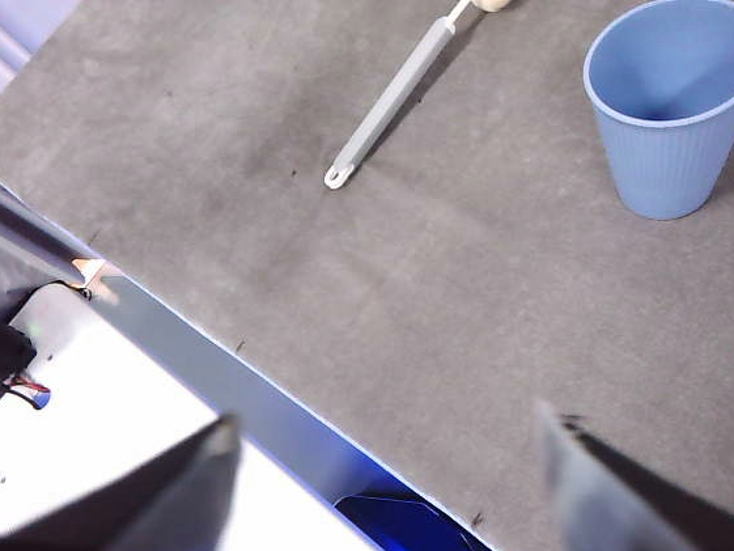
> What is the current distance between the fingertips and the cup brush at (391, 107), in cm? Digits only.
38.8
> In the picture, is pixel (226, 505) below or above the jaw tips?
below
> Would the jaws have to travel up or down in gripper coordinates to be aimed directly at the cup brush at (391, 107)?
up
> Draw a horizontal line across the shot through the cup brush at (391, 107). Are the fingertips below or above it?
below
